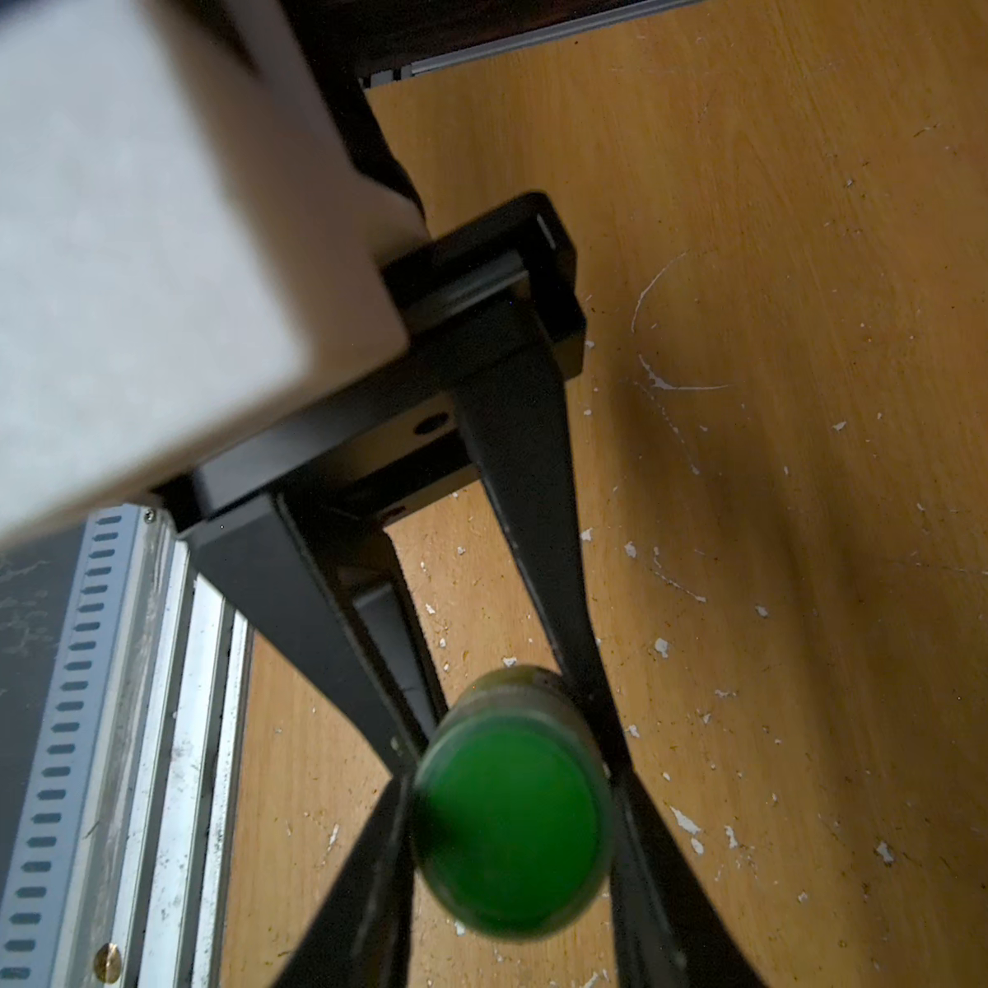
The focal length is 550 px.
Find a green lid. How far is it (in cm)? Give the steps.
Pixel: (514, 790)
Edge pixels: (414, 824), (609, 824)
Size in the image = 609 - 414 = 195 px
Actual size ~ 2.9 cm
Depth = focal length * actual size / size in the image = 550 * 2.9 / 195 = 8.2 cm
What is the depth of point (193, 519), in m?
0.110
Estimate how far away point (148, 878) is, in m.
0.300
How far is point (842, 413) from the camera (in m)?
0.306
